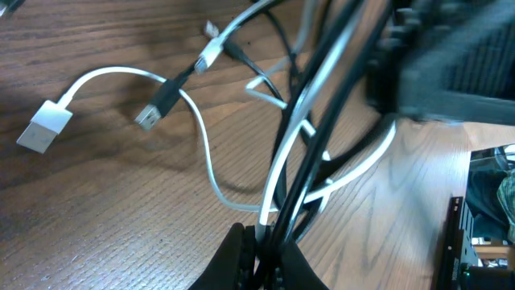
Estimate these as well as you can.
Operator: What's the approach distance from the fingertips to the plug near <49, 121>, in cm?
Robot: 6.0 cm
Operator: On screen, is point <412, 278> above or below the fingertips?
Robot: below
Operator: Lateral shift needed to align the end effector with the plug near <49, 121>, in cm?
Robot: left by 11.3 cm
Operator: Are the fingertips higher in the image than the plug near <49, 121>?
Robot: no
